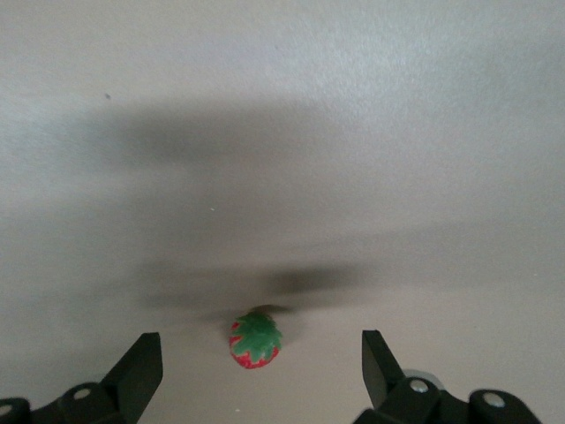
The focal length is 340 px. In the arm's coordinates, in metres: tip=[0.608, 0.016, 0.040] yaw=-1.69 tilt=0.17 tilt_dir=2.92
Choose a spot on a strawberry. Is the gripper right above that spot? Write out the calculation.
Strawberry: at (256, 336)
Where the gripper would land: (267, 290)
Error right in the picture: about -0.005 m
Error up in the picture: about -0.018 m
Picture right, in the arm's axes = (cos(yaw), sin(yaw)) = (cos(-1.69), sin(-1.69)) = (-0.119, -0.993)
Picture up, in the arm's axes = (-sin(yaw), cos(yaw)) = (0.993, -0.119)
Move = error right * picture right + error up * picture up = -0.005 * (-0.119, -0.993) + (-0.018) * (0.993, -0.119) = (-0.017, 0.007) m
Target = tip + move = (0.608, 0.016) + (-0.017, 0.007) = (0.591, 0.023) m
Distance to move = sqrt((-0.017)^2 + 0.007^2) = 0.018 m
Lined up (within 0.02 m)? 0.018 < 0.02, so yes
